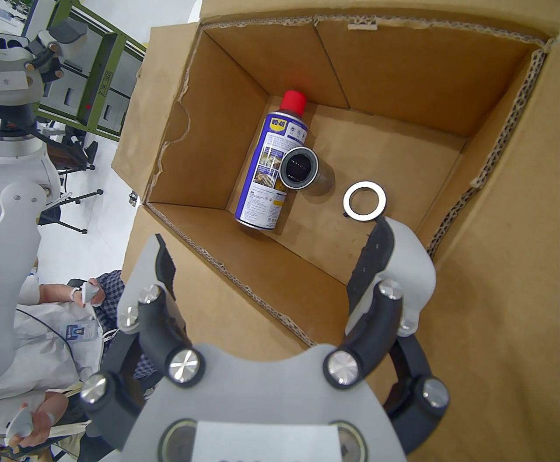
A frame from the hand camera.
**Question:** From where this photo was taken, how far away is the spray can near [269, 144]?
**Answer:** 27.3 cm from the camera.

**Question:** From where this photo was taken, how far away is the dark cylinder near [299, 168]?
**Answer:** 26.0 cm from the camera.

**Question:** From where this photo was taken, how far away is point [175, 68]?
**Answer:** 24.7 cm from the camera.

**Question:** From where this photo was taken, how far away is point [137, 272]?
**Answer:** 9.0 cm from the camera.

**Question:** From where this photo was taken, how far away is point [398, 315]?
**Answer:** 6.8 cm from the camera.

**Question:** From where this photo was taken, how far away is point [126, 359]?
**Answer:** 7.0 cm from the camera.

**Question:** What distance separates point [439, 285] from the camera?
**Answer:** The camera is 11.1 cm from point [439, 285].

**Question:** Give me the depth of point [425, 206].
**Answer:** The depth is 23.7 cm.

